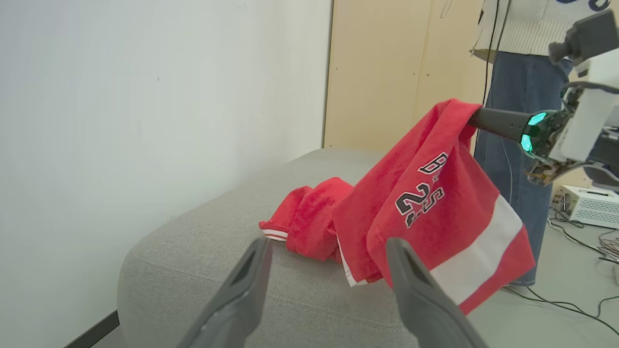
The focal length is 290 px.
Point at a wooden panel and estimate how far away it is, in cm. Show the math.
Location: (383, 71)
Edges: (329, 70), (418, 76)
Apparent span = √((418 - 329)² + (76 - 70)²) = 89 px
True span ≈ 48.1 cm
Depth = focal length × true span / apparent span = 290 × 48.1 / 89 = 156.7 cm
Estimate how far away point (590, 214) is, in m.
1.541
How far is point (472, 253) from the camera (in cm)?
22.2
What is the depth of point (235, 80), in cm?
95.5
